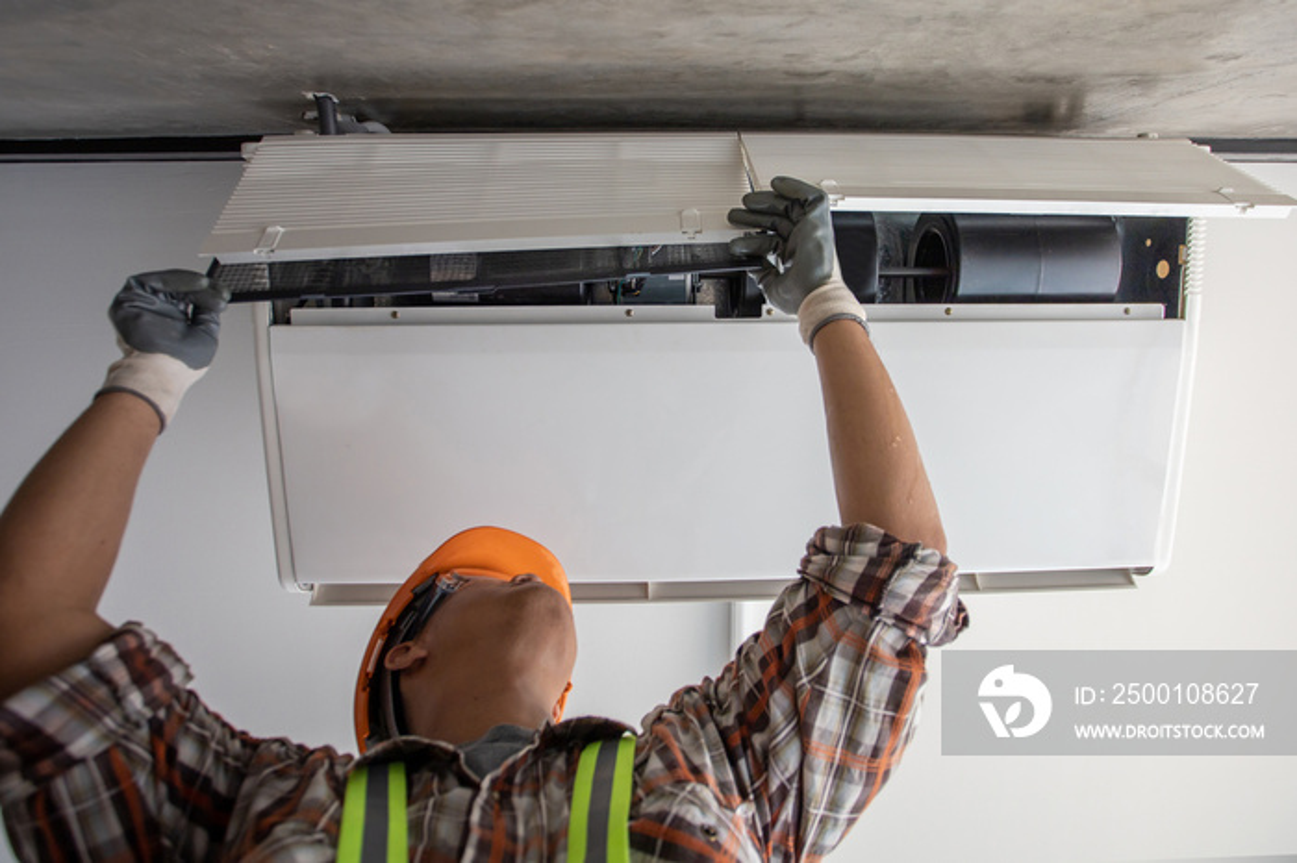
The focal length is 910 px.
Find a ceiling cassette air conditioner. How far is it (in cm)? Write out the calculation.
Pixel: (693, 378)
Edge pixels: (264, 356), (1190, 341)
Size in pixels = √((1190 − 264)² + (356 − 341)²) = 926 px
True size ≈ 121.6 cm
Depth = focal length × true size ÷ size in pixels = 910 × 121.6 ÷ 926 = 119.5 cm
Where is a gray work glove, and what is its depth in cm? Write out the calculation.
Pixel: (797, 254)
Edge pixels: (771, 180), (827, 323)
Size in pixels = √((827 − 771)² + (323 − 180)²) = 154 px
True size ≈ 17.0 cm
Depth = focal length × true size ÷ size in pixels = 910 × 17.0 ÷ 154 = 100.5 cm
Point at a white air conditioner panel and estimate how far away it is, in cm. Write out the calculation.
Pixel: (706, 441)
Edge pixels: (277, 441), (1166, 434)
Size in pixels = √((1166 − 277)² + (441 − 434)²) = 889 px
True size ≈ 118.4 cm
Depth = focal length × true size ÷ size in pixels = 910 × 118.4 ÷ 889 = 121.2 cm
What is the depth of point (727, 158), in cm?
112.6
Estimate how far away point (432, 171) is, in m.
1.079
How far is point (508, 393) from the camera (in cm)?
117.3
